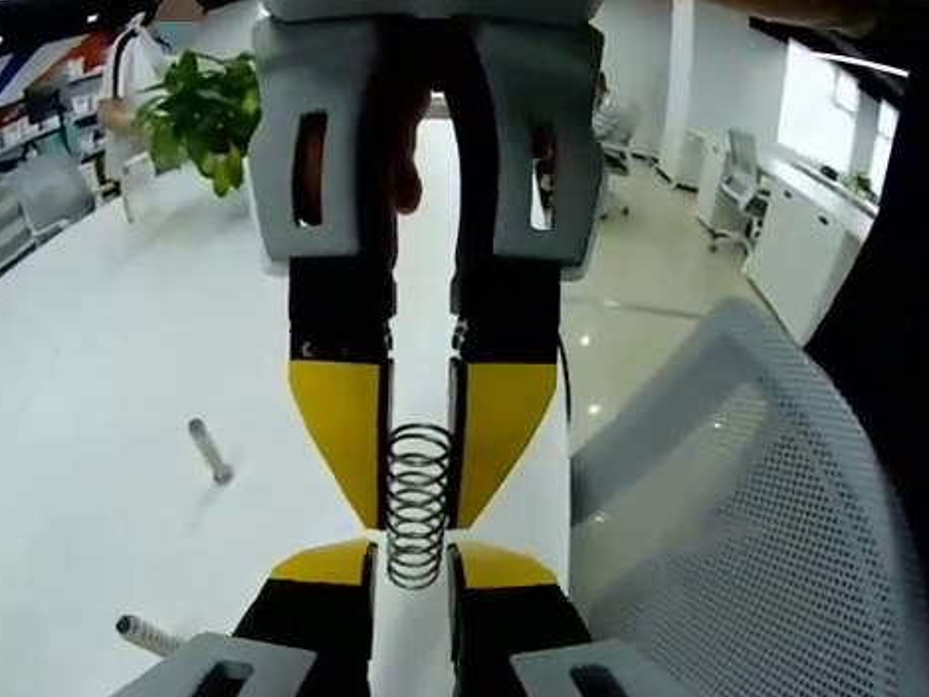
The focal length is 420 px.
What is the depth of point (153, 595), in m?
0.197
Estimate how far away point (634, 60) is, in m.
3.735
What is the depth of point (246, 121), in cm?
56.2
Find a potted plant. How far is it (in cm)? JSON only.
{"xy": [203, 115], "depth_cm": 53.1}
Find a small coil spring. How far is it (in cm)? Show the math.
Pixel: (418, 466)
Edges: (389, 506), (445, 507)
Span in the image = √((445 − 389)² + (507 − 506)²) = 56 px
True span ≈ 1.4 cm
Distance from the camera = focal length × true span ÷ span in the image = 420 × 1.4 ÷ 56 = 10.5 cm
